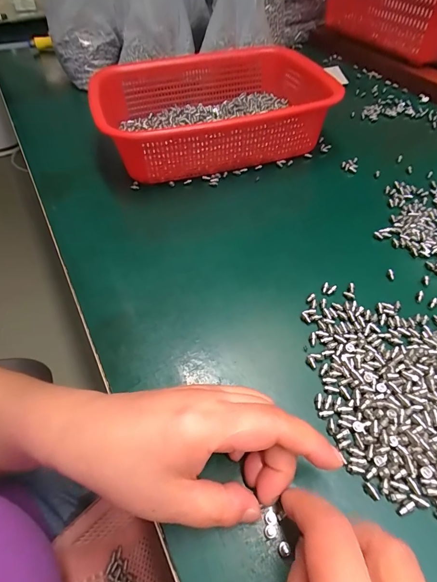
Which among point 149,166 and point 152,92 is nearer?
point 149,166

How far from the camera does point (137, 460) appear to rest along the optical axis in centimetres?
15.9

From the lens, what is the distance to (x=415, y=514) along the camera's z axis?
0.609 feet

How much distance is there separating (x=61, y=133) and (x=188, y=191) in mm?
727

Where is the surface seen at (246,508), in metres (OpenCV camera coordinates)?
(0.015, 0.117, 0.174)

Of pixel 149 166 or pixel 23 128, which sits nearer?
pixel 149 166

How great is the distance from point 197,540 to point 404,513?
0.117m

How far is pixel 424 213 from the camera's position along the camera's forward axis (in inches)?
13.31

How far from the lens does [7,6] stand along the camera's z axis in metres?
0.850

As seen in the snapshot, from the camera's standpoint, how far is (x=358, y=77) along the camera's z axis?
56.4 cm

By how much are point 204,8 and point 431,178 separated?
1.903ft

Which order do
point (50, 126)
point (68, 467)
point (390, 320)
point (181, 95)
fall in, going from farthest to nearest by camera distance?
point (50, 126)
point (181, 95)
point (390, 320)
point (68, 467)

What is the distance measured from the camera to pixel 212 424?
16.0cm

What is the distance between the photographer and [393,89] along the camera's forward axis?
20.91 inches

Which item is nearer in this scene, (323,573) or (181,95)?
(323,573)

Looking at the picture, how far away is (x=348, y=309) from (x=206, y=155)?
0.232 metres

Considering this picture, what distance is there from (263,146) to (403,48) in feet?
1.176

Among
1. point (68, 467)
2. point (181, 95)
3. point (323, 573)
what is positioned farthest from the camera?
point (181, 95)

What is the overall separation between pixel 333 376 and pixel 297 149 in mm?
292

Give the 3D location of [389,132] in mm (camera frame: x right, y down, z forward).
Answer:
(239, -222, 453)

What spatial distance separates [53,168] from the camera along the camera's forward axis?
1.047 meters

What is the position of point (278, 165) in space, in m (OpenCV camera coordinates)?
(0.075, -0.159, 0.408)

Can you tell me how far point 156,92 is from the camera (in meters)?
0.466
